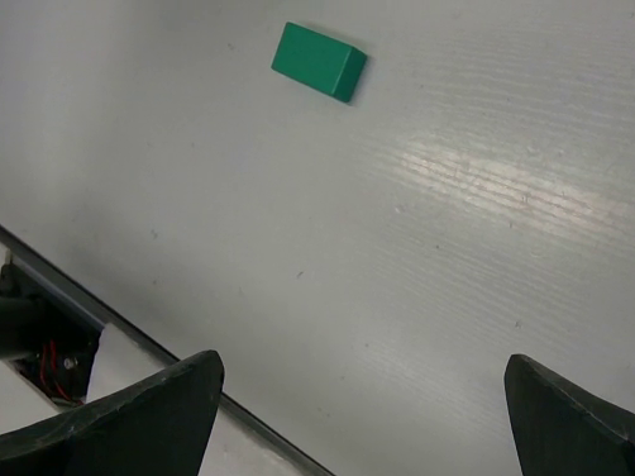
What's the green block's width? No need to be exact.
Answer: about 3 cm
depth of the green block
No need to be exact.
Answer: about 30 cm
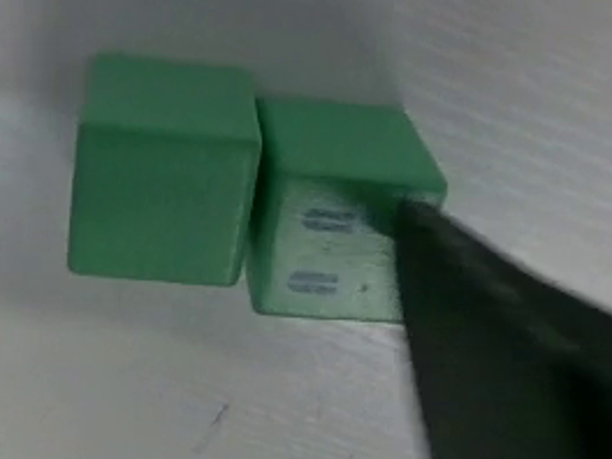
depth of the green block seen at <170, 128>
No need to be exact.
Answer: about 14 cm
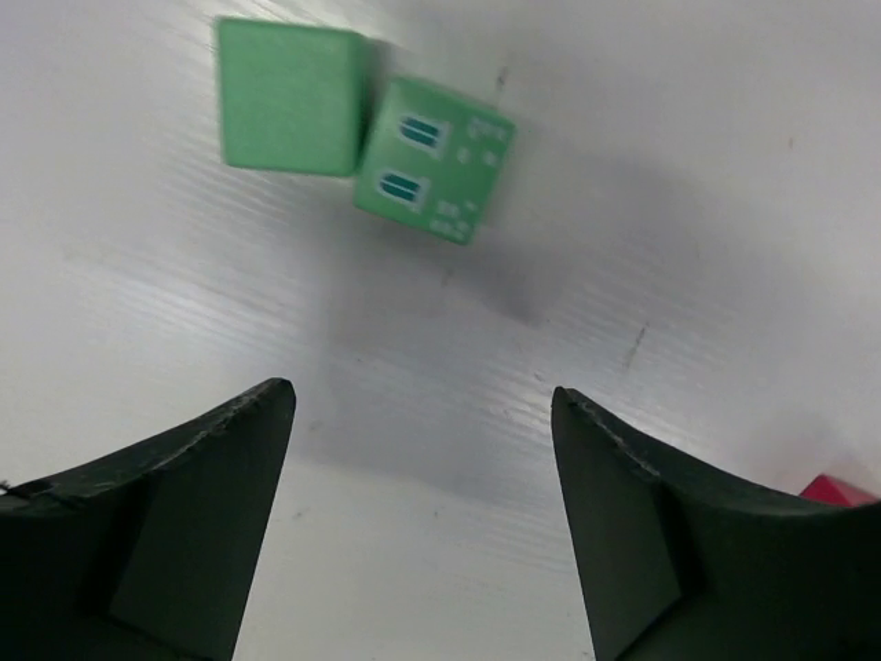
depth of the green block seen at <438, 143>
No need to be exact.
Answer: about 12 cm
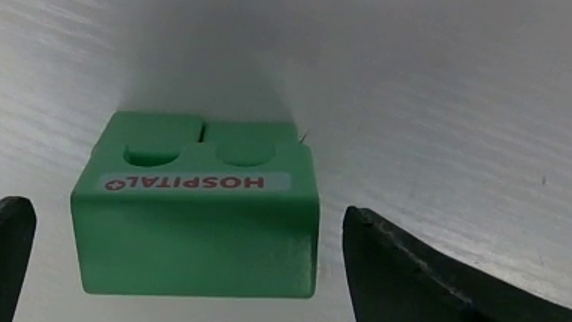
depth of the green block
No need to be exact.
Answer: about 14 cm
